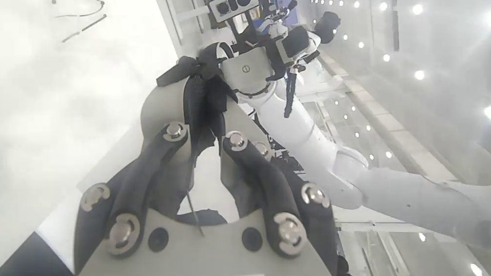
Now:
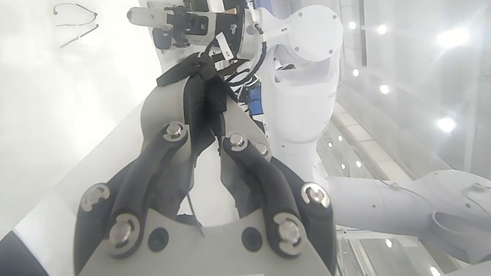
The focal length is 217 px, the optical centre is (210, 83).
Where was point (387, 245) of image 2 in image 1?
[420, 239]
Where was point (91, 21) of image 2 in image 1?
[97, 11]
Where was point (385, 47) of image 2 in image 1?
[420, 29]
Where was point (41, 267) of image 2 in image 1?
[66, 264]
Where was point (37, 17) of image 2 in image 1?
[35, 8]
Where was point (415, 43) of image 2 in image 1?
[457, 23]
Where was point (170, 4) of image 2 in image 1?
out of view
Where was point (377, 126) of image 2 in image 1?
[410, 115]
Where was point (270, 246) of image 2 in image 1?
on the gripper
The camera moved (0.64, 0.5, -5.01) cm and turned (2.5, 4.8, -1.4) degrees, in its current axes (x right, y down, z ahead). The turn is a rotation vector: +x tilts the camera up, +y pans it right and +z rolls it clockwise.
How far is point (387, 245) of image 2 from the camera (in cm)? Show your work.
In image 1: (420, 239)
Lens distortion: small
Without the rotation = (420, 239) rotated by (-2.5, -4.8, 1.4) degrees = (390, 246)
Shift in x = 390 - 387 = 3 px, too small to triangulate
Depth by eye ~ 427.2 cm
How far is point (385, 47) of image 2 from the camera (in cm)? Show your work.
In image 1: (420, 29)
Lens distortion: small
Without the rotation = (420, 29) rotated by (-2.5, -4.8, 1.4) degrees = (387, 47)
Shift in x = 387 - 385 = 2 px, too small to triangulate
Depth by eye ~ 499.5 cm
